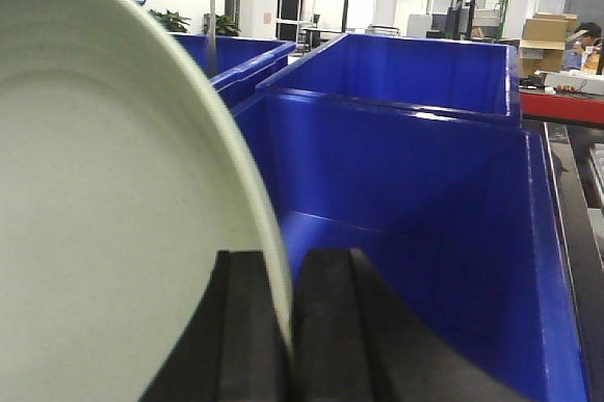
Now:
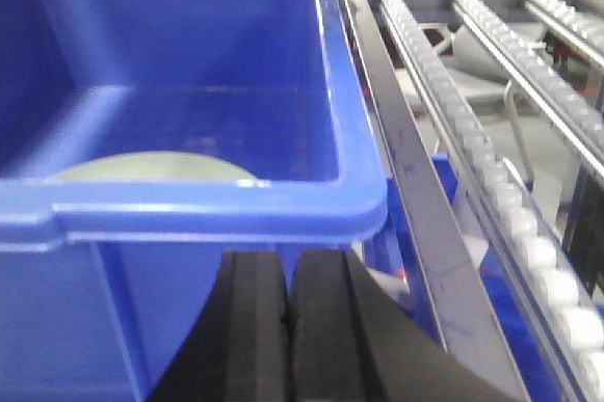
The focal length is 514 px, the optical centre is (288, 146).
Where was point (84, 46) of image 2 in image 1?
[295, 176]
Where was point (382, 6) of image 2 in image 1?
[590, 161]
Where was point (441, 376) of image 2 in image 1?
on the gripper
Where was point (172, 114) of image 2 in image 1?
hidden
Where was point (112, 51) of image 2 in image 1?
[317, 184]
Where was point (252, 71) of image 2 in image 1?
[442, 227]
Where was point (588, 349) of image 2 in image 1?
out of view
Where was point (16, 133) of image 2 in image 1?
hidden
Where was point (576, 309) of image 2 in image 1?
out of view
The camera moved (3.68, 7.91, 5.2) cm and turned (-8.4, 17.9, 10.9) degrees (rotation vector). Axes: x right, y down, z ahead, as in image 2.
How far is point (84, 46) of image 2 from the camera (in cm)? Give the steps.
In image 1: (295, 176)
Lens distortion: small
Without the rotation = (295, 176) rotated by (8.4, -17.9, -10.9) degrees = (129, 114)
Disparity in y = 114 - 46 = 68 px
Pixels from centre = 114 - 146 = -32 px
Depth = (focal length * move down - pixels from centre * move ahead) / disparity = (514 * 7.91 - (-32) * 5.2) / 68 = (4065.74 - (-166.4)) / 68 = 4232.14 / 68 = 62.2 cm
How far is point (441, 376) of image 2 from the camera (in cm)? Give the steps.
In image 1: it moves with the camera, so can't triangulate
Depth by eye ~ 7.2 cm
